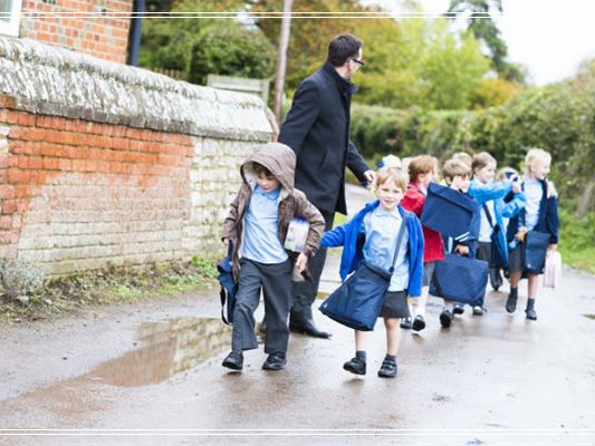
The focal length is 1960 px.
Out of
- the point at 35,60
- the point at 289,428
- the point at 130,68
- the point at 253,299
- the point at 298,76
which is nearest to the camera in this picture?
the point at 289,428

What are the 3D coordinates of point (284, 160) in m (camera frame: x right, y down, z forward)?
(-0.09, -0.42, 12.98)

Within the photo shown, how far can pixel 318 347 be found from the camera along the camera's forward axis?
14.8 metres

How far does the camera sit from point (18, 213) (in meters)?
15.6

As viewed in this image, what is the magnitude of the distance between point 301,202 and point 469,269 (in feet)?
14.8

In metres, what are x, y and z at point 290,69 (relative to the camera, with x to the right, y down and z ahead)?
(-0.22, -5.12, 65.46)

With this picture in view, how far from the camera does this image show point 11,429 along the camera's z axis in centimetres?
951

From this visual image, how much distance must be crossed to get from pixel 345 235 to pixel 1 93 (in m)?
3.07

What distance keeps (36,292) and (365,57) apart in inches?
2547

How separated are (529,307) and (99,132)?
15.7 ft

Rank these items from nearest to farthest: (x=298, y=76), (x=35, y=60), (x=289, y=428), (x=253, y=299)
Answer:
(x=289, y=428)
(x=253, y=299)
(x=35, y=60)
(x=298, y=76)

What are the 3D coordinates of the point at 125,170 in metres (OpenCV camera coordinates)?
(-1.60, -0.49, 18.32)

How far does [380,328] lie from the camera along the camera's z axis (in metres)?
17.0

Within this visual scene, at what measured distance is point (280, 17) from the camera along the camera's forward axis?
52291 mm

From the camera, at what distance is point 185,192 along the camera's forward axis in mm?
20534

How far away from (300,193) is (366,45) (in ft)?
211

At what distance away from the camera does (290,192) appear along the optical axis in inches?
513

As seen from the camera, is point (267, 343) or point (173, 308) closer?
point (267, 343)

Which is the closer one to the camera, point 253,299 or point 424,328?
point 253,299

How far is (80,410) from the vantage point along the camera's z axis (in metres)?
10.4

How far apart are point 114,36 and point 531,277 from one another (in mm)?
6283

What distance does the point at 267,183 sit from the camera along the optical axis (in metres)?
13.0

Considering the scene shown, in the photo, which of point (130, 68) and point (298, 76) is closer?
point (130, 68)
